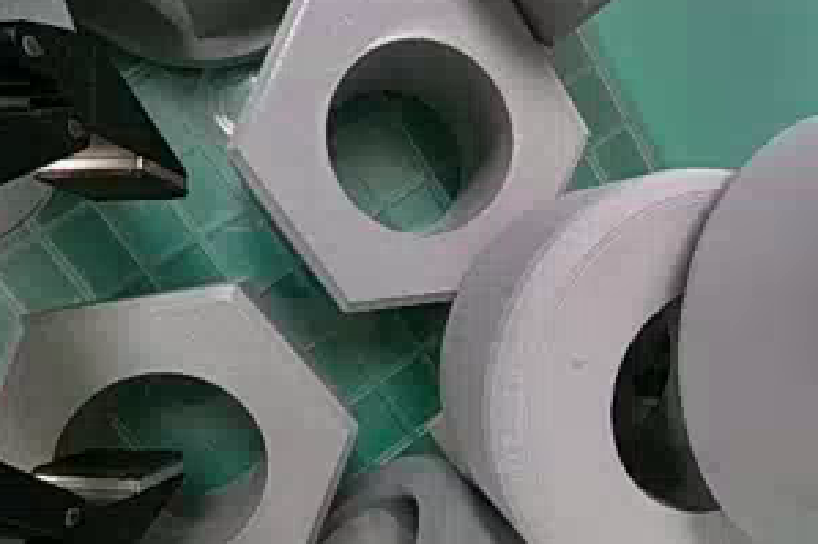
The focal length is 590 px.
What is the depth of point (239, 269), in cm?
24.0
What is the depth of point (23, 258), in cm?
22.0
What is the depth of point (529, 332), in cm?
14.1
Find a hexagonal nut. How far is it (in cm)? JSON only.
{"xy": [441, 47], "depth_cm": 19.8}
